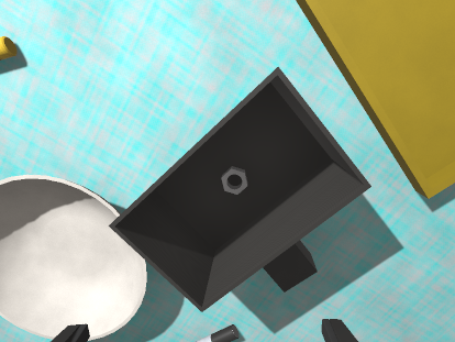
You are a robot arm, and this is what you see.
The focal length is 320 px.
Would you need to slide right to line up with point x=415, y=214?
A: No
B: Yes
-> B
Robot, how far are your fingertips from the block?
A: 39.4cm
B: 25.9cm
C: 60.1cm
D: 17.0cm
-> D
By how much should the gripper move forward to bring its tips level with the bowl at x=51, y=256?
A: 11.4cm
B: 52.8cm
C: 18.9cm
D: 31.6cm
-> C
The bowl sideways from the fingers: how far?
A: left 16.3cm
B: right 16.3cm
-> A
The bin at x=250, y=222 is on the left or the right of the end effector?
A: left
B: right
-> B
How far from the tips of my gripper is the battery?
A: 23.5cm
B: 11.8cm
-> A
